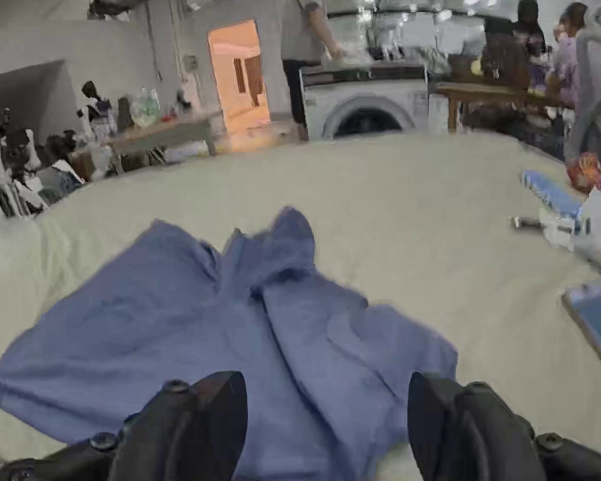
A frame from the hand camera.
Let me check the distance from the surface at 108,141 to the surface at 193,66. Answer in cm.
526.1 cm.
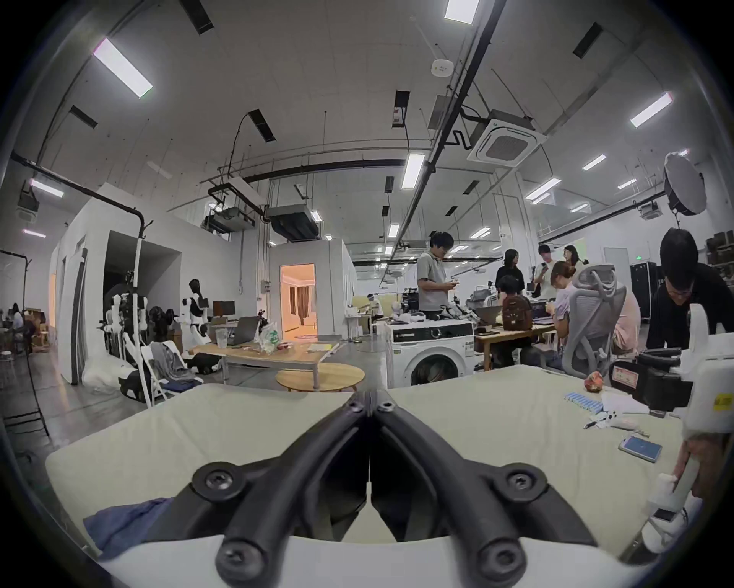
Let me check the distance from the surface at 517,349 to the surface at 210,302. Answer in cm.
580.6 cm.
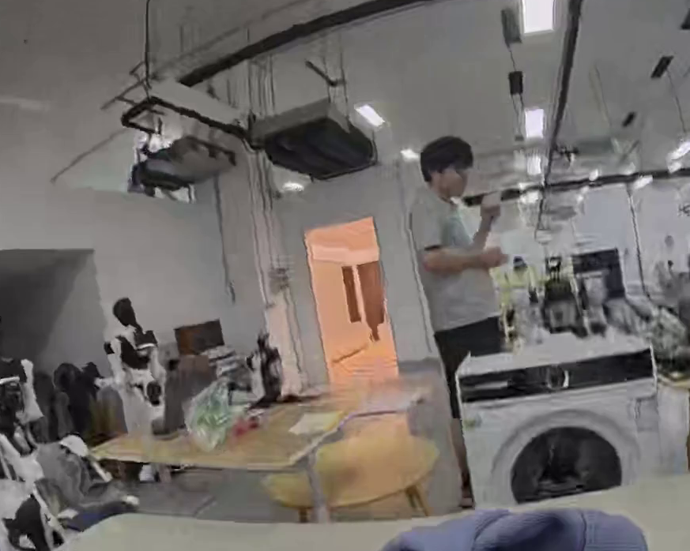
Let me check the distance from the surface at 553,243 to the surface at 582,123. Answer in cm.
240.2 cm.
